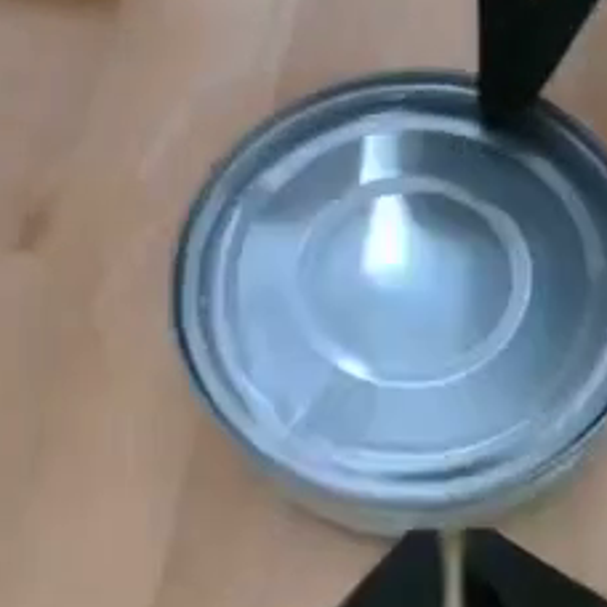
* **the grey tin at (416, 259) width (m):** 0.083
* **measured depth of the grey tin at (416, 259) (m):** 0.154
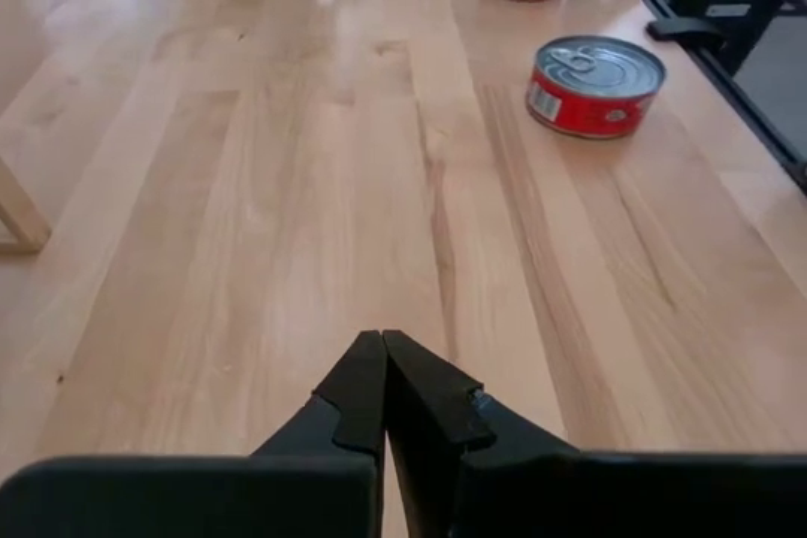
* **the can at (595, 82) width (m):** 0.078
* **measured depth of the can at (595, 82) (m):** 0.325
